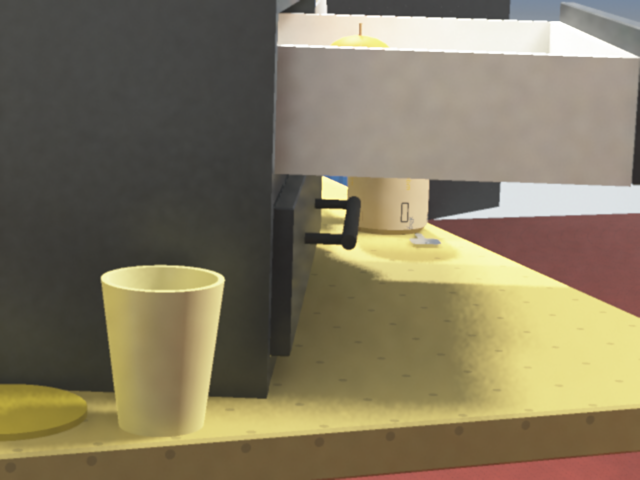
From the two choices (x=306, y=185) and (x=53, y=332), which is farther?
(x=306, y=185)

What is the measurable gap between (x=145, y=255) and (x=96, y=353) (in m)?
0.065

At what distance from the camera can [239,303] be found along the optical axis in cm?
88.7

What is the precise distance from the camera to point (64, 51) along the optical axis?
86.4cm

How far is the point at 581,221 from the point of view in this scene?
620.2cm

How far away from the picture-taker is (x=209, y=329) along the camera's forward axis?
82.0cm

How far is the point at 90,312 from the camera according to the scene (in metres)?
0.891

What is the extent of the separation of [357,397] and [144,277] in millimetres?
148

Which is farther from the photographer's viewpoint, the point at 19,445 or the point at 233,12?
the point at 233,12

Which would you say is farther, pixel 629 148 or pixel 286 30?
pixel 286 30

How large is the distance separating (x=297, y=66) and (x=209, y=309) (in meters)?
0.161

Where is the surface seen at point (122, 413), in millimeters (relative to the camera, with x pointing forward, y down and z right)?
(829, 93, -106)

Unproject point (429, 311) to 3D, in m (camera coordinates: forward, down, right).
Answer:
(1.125, 0.052, 0.080)

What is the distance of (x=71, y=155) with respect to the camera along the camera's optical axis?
875 mm

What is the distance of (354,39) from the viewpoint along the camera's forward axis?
120.5cm

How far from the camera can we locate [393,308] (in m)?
1.131

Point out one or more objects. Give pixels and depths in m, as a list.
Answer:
- key (424,242): 1.369 m

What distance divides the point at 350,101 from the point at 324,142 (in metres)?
0.028
